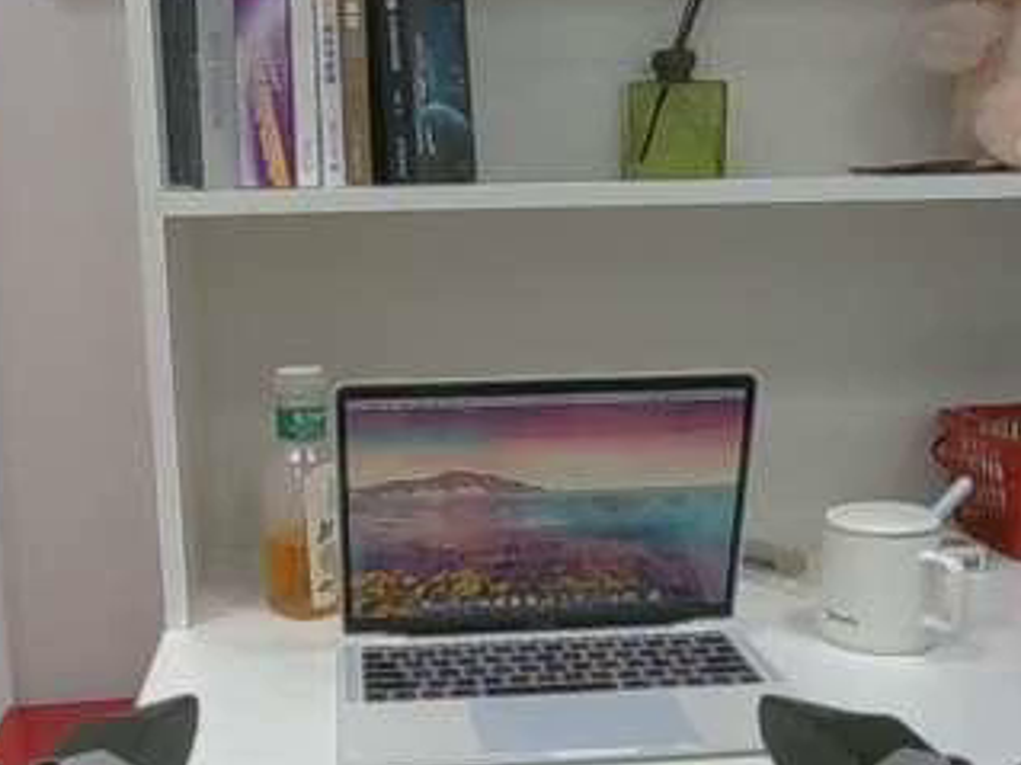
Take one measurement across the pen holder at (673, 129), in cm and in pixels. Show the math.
True size ~ 9.2 cm
Opposite edges: (622, 129), (724, 129)
Size in the image = 724 - 622 = 102 px
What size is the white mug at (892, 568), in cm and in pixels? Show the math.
True size ~ 10.8 cm
Opposite edges: (892, 504), (892, 654)
Size in the image = 654 - 504 = 150 px
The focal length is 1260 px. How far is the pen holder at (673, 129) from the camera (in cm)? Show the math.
Distance from the camera = focal length * true size / size in the image = 1260 * 9.2 / 102 = 113.6 cm
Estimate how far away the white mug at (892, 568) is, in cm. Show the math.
Distance from the camera = focal length * true size / size in the image = 1260 * 10.8 / 150 = 90.7 cm
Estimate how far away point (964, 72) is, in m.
1.083
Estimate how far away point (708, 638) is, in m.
0.914
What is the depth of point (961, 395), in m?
1.234
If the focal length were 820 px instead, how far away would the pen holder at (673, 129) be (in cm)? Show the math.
Distance from the camera = focal length * true size / size in the image = 820 * 9.2 / 102 = 74.0 cm
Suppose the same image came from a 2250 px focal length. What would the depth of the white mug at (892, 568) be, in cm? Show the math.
Distance from the camera = focal length * true size / size in the image = 2250 * 10.8 / 150 = 162.0 cm
